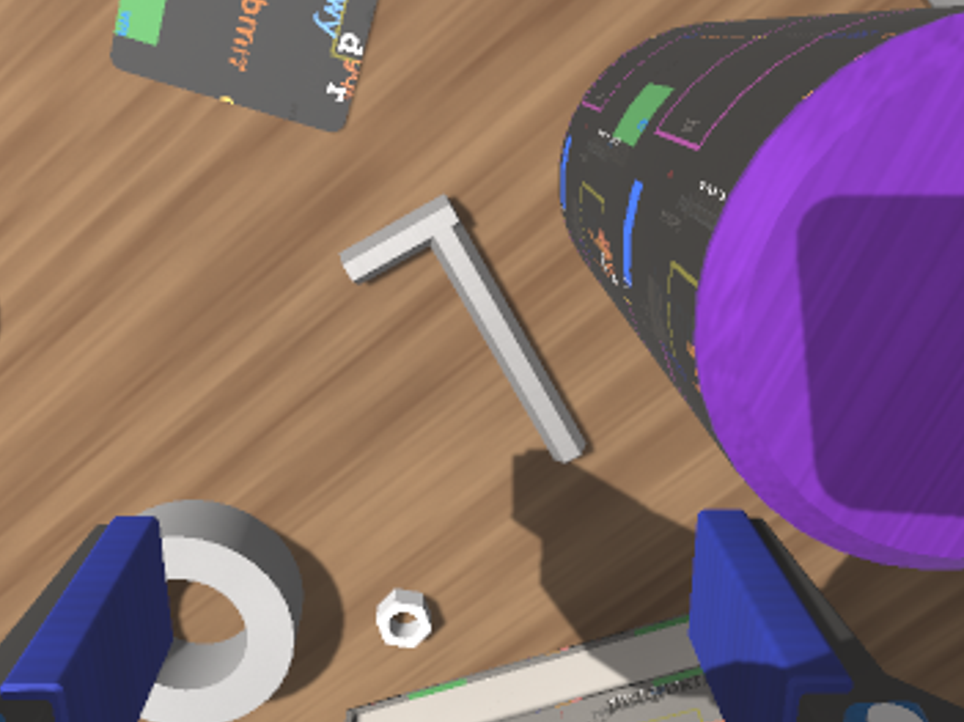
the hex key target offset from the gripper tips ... right by 0 in / up by 0 in / forward by 4 in
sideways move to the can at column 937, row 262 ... right by 2 in
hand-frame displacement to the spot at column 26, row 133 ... left by 4 in / up by 2 in / forward by 4 in
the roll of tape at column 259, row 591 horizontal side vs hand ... left
